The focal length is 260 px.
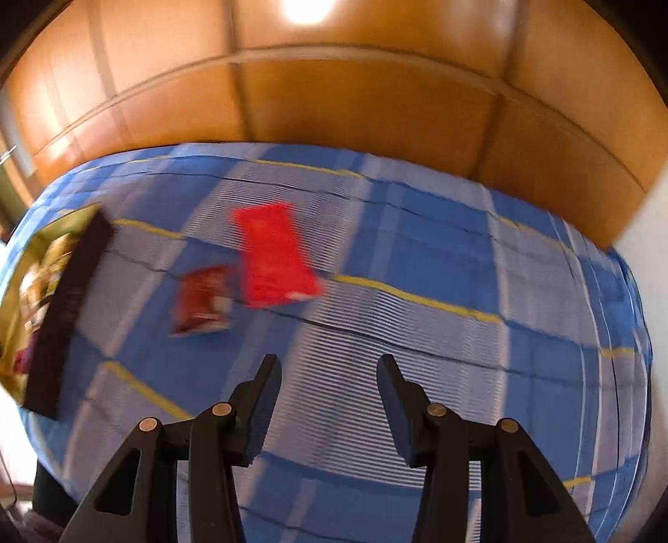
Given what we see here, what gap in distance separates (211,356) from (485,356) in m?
0.228

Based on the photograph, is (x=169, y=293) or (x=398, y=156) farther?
(x=398, y=156)

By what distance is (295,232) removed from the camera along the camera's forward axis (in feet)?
0.775

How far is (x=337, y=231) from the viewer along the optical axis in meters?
0.251

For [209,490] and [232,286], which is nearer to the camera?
[209,490]

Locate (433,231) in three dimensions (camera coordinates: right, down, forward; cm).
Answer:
(11.2, -6.4, 25.3)

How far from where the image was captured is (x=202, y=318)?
0.580 feet

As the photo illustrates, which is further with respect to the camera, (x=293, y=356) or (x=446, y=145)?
(x=446, y=145)

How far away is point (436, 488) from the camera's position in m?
0.043

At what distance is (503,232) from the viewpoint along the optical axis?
25.7cm

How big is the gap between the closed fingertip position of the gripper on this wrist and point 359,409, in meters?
0.064

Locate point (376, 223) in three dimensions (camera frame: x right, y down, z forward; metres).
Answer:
(0.050, -0.070, 0.257)

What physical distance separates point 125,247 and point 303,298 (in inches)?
9.61

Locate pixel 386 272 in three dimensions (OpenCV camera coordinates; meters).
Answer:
(0.052, -0.016, 0.226)

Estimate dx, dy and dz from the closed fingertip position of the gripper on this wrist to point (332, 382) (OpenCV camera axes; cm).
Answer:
(0.2, 3.0, 4.9)

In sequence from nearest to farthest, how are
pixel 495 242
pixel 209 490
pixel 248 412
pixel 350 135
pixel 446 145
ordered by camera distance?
pixel 209 490, pixel 248 412, pixel 495 242, pixel 446 145, pixel 350 135

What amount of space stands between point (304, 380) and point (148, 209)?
31.0 centimetres

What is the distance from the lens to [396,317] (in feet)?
0.670

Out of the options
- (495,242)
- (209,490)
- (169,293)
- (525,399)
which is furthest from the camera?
(495,242)

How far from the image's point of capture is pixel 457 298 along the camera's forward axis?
0.212 metres

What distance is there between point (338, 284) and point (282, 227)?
7.9 centimetres

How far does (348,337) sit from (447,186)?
0.249 m

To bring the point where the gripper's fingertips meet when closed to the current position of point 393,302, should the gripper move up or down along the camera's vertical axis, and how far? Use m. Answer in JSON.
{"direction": "up", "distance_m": 0.027}

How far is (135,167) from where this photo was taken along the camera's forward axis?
0.355m

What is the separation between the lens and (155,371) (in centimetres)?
17.5

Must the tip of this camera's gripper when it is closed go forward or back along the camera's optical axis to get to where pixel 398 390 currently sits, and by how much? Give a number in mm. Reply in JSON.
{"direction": "back", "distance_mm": 43}

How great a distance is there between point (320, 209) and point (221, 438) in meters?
0.245
